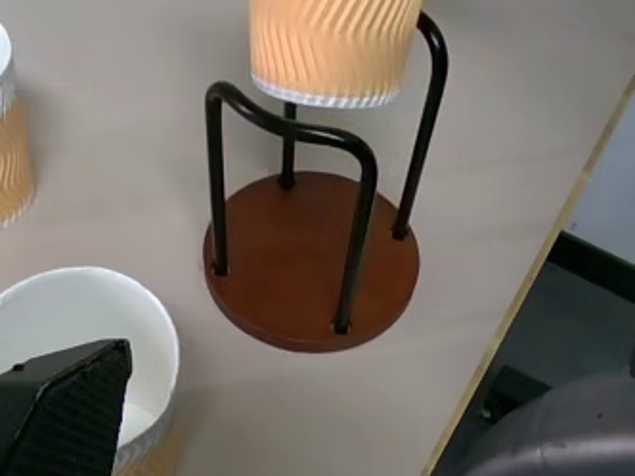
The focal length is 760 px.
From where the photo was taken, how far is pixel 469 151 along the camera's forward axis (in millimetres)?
427

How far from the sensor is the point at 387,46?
10.22 inches

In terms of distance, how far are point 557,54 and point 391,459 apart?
0.296 metres

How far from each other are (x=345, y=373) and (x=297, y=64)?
0.470 ft

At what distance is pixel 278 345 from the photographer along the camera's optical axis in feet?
1.113

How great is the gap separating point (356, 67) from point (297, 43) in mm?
22

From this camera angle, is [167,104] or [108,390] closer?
[108,390]

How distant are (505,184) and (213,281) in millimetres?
169

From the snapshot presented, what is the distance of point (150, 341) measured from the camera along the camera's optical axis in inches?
10.36

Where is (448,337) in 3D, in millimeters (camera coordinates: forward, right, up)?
(352, 61, -47)

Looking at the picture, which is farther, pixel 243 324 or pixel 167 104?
pixel 167 104

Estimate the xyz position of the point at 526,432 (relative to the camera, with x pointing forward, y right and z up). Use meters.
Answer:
(0.574, 0.162, -0.151)

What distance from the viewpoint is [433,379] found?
337 mm

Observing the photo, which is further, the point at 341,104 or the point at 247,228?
the point at 247,228

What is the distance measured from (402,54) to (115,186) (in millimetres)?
189

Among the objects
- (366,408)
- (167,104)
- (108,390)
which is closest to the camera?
(108,390)

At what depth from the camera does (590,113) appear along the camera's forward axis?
45.3 centimetres

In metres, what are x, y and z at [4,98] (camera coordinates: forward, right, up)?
(0.326, -0.134, 0.060)

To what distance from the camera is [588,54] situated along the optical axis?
0.487 meters

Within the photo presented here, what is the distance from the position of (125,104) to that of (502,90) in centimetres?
22.1

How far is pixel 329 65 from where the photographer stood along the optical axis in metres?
0.258

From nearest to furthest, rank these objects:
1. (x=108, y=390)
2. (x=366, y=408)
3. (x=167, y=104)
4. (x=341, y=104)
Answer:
(x=108, y=390) → (x=341, y=104) → (x=366, y=408) → (x=167, y=104)

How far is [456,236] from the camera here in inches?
15.33
